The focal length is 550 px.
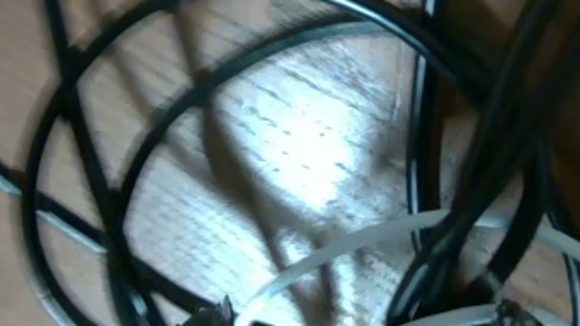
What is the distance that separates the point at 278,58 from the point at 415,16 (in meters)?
0.032

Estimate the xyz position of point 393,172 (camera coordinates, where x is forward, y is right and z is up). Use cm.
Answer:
(11.9, 2.3, -0.2)

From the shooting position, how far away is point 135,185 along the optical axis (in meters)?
0.149

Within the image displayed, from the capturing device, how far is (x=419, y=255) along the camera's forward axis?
103mm

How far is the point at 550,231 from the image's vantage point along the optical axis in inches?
4.04

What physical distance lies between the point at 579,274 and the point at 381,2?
0.068 m

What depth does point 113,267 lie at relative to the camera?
0.156 m

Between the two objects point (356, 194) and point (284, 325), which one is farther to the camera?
point (284, 325)

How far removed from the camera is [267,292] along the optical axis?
0.133m

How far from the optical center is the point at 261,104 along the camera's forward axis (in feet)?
0.413

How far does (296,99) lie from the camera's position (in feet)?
0.401

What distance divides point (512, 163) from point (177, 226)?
0.089 meters

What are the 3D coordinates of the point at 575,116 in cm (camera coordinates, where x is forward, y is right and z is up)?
(10.0, 5.4, 0.9)

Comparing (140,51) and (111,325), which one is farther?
(111,325)

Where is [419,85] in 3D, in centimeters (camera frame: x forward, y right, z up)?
(10.7, 2.6, 1.5)

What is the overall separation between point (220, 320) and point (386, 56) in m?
0.060

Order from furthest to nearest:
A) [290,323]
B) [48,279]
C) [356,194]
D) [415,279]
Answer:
[48,279] > [290,323] > [356,194] > [415,279]

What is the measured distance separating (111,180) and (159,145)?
0.80 inches

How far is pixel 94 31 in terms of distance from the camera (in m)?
0.137

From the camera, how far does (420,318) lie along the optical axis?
101mm

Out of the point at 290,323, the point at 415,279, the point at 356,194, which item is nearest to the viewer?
the point at 415,279

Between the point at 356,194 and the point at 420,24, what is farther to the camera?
the point at 356,194

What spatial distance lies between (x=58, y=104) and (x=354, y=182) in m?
0.081
